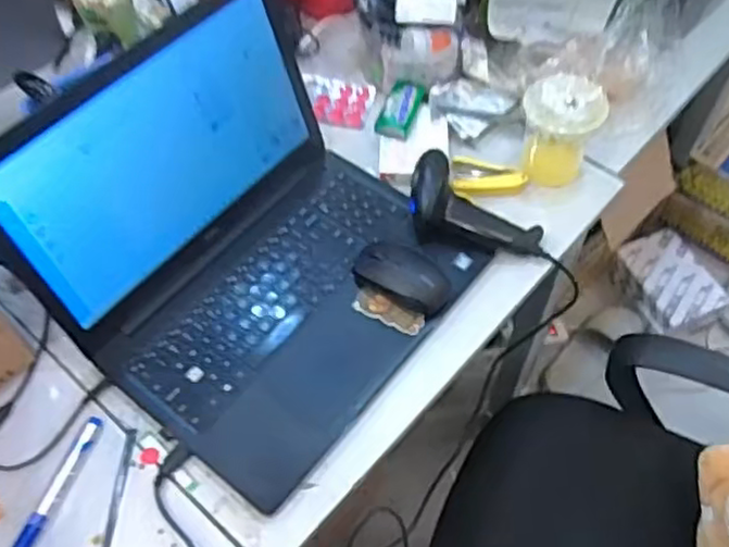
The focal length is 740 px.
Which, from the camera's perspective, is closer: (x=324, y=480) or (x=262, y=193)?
(x=324, y=480)

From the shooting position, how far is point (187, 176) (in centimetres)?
77.3

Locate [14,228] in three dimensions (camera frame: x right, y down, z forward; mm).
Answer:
(-309, -39, 650)

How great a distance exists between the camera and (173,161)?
29.64 inches

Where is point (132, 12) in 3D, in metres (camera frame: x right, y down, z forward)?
(-0.316, -0.354, 0.993)

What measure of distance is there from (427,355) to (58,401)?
14.82 inches

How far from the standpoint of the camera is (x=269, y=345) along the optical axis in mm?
763

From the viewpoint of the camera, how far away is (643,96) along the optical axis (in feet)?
2.92

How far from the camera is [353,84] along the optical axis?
98.5 cm

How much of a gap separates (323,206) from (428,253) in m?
0.14

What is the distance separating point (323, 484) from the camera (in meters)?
0.70

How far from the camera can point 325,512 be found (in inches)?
26.94

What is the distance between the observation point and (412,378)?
751 millimetres

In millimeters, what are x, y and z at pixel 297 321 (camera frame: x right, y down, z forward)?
(-71, 50, 776)

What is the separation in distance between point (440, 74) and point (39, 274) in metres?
0.53

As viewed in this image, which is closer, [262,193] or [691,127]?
[262,193]

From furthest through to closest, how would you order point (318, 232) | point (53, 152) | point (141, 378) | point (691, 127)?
1. point (691, 127)
2. point (318, 232)
3. point (141, 378)
4. point (53, 152)

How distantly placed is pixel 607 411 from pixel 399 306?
0.35m

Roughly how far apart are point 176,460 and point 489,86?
0.59 meters

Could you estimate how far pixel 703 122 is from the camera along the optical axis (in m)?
1.37

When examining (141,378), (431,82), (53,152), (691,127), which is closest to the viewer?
(53,152)

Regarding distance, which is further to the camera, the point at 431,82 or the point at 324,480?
the point at 431,82

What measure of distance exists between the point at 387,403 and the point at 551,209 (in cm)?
31.2
